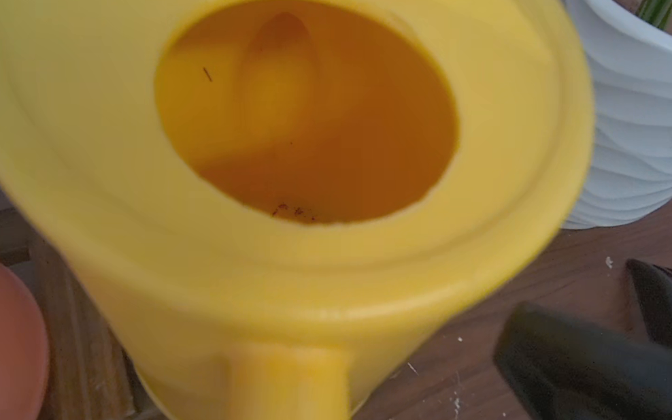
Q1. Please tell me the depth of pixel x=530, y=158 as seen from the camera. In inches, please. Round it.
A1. 3 inches

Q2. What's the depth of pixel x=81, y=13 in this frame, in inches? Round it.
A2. 3 inches

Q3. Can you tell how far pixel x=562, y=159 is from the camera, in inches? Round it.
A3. 3 inches

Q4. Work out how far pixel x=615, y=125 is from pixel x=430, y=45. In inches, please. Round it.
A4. 10 inches

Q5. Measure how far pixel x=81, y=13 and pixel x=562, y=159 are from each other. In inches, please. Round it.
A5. 3 inches

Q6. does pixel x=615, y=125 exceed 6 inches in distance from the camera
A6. yes

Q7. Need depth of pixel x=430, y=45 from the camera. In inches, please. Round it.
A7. 3 inches

